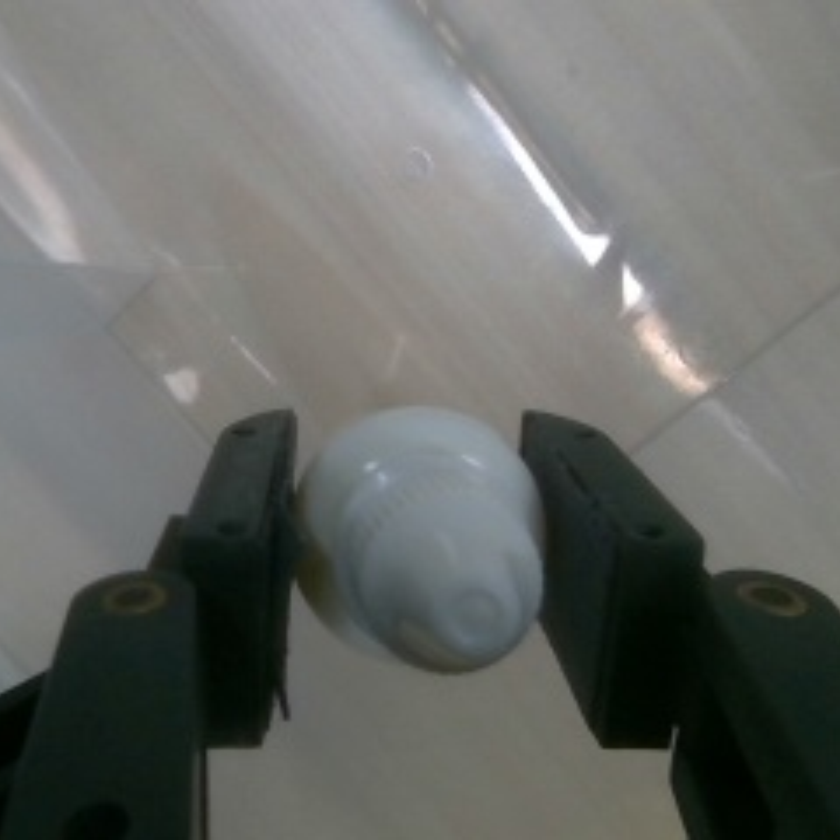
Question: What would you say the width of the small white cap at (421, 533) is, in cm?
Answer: 2.7 cm

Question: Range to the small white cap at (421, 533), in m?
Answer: 0.076 m

